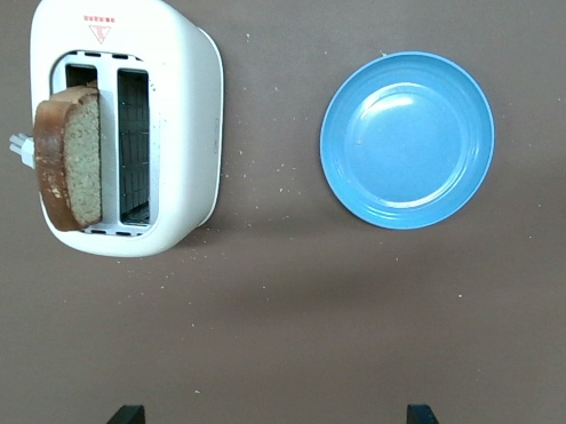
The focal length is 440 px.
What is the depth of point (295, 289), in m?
0.575
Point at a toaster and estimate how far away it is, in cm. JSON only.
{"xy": [156, 68], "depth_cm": 35.3}
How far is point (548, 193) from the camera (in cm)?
54.5
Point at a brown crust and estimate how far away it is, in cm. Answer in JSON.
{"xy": [54, 111], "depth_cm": 30.7}
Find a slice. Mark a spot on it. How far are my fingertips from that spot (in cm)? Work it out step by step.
Where the fingertips would meet: at (278, 414), depth ≈ 16.4 cm
Slice: at (66, 134), depth ≈ 31.0 cm
Ahead = object depth - fingertip depth = 31.0 - 16.4 = 14.6 cm
Right of the fingertips ≈ -15.8 cm
Down from the fingertips ≈ -14.2 cm
Straight-line distance = √(ahead² + right² + down²) = √(14.6² + (-15.8)² + (-14.2)²) = 25.8 cm
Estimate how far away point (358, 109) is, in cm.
50.6
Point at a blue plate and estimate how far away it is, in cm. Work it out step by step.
Position in the image: (407, 138)
Opposite edges: (407, 53), (407, 228)
Span in the image = 228 - 53 = 175 px
Actual span ≈ 19.6 cm
Distance = focal length · actual span / span in the image = 440 · 19.6 / 175 = 49.3 cm
